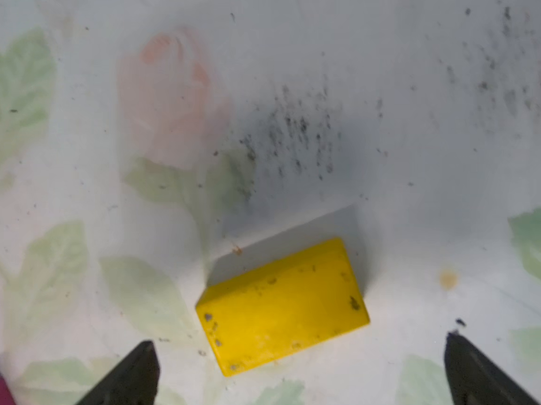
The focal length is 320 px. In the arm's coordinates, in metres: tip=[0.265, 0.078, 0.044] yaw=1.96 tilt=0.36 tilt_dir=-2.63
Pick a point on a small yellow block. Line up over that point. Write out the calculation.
Small yellow block: at (282, 308)
Where the gripper would land: (295, 310)
Offset right in the image ≈ -0.005 m
Offset up in the image ≈ 0.001 m
Image right, in the arm's axes = (cos(yaw), sin(yaw)) = (cos(1.96), sin(1.96)) = (-0.379, 0.925)
Image up, in the arm's axes = (-sin(yaw), cos(yaw)) = (-0.925, -0.379)
Move = offset right × image right + offset up × image up = -0.005 × (-0.379, 0.925) + 0.001 × (-0.925, -0.379) = (0.001, -0.005) m
New position = tip + move = (0.265, 0.078) + (0.001, -0.005) = (0.266, 0.073) m
Distance to move = √(0.001² + (-0.005)²) = 0.005 m
Lined up to begin with (within 0.02 m)? 0.005 < 0.02, so yes
